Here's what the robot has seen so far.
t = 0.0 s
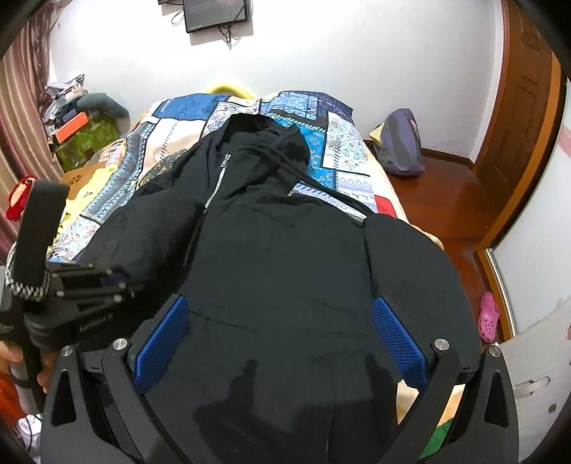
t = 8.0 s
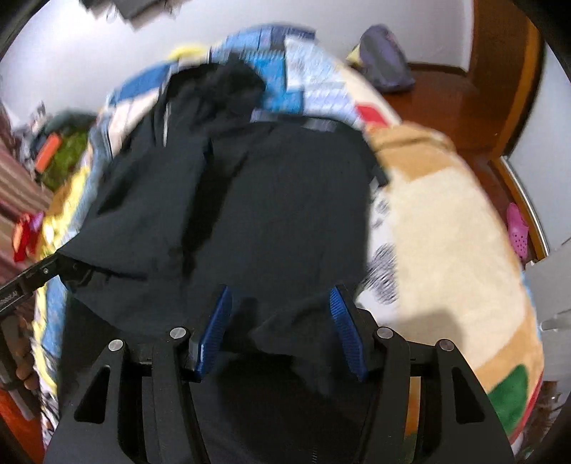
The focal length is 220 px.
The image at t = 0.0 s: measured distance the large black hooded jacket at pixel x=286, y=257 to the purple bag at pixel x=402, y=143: 130.7 cm
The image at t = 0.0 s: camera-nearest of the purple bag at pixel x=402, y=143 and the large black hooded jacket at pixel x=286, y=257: the large black hooded jacket
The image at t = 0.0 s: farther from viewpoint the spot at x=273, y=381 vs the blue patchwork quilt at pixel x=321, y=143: the blue patchwork quilt at pixel x=321, y=143
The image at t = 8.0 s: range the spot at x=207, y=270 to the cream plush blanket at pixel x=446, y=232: 21.3 cm
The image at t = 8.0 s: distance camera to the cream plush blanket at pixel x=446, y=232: 15.8 cm
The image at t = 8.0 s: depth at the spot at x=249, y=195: 20.1 cm
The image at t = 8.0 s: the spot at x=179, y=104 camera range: 26.4 cm
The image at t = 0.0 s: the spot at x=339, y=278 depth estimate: 24.8 cm
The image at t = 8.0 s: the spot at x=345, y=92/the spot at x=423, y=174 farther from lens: the spot at x=345, y=92
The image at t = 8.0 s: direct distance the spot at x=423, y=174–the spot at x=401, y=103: 109.3 cm
